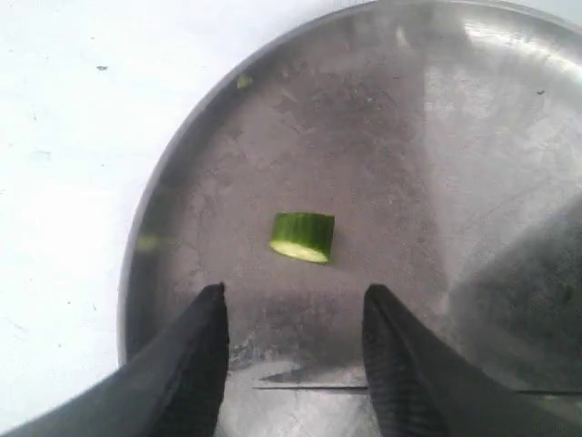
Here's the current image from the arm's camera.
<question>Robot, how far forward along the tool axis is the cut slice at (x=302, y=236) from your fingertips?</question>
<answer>Roughly 34 mm</answer>
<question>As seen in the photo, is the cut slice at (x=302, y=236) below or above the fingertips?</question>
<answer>Above</answer>
